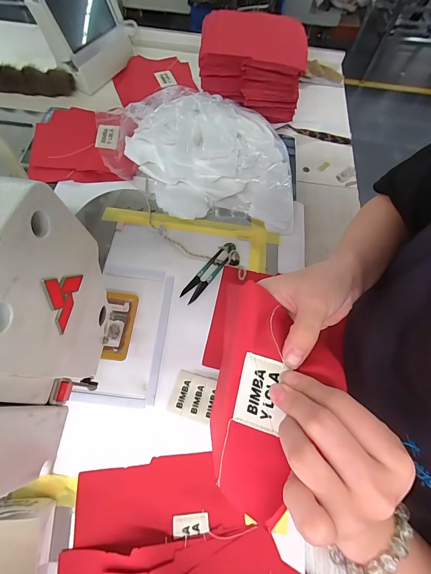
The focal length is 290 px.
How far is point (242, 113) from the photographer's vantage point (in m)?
0.463

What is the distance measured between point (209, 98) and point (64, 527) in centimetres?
56.8

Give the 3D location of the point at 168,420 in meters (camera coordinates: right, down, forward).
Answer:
(-0.053, 0.147, 0.330)

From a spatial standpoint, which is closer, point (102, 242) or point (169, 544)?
point (169, 544)

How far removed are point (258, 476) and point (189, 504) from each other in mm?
152

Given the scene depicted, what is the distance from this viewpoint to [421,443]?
24.2cm

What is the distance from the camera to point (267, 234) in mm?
433

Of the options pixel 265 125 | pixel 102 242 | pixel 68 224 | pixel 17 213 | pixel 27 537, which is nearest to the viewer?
pixel 17 213

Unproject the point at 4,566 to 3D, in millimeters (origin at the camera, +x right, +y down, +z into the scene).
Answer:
(-195, 256, 275)

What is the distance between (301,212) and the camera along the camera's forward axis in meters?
0.468

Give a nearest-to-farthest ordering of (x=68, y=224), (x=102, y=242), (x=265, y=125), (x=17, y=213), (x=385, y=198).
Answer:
(x=17, y=213), (x=68, y=224), (x=385, y=198), (x=102, y=242), (x=265, y=125)

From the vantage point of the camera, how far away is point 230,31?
0.529 meters

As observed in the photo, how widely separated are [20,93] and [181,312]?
54.0cm

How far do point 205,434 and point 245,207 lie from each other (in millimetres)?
314

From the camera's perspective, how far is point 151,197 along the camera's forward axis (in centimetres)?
43.7

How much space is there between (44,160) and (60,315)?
1.325 feet

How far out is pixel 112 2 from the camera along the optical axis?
1.653 feet

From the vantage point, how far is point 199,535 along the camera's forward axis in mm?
294

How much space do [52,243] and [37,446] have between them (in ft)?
0.414

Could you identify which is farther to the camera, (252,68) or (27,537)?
(252,68)

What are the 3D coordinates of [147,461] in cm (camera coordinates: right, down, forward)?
(-7.3, 18.4, 31.6)

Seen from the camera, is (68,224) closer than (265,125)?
Yes

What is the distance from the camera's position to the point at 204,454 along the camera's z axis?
0.322 metres
